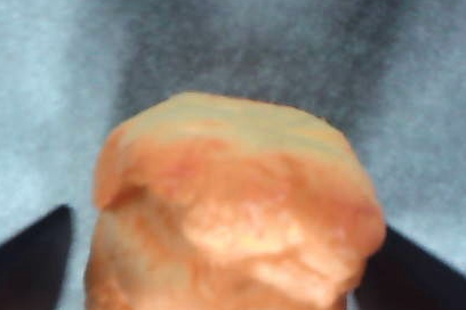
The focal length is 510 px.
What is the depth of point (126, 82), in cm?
12.5
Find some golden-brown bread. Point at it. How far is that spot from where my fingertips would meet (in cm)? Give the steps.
Where the fingertips would meet: pixel (208, 219), depth ≈ 12.3 cm
Golden-brown bread: pixel (239, 226), depth ≈ 8.6 cm
Ahead = object depth − fingertip depth = 8.6 − 12.3 = -3.7 cm
Right of the fingertips ≈ 0.5 cm
Down from the fingertips ≈ -0.8 cm
Straight-line distance = √(ahead² + right² + down²) = √((-3.7)² + 0.5² + (-0.8)²) = 3.8 cm
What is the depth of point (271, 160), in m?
0.09
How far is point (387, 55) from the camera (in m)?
0.12
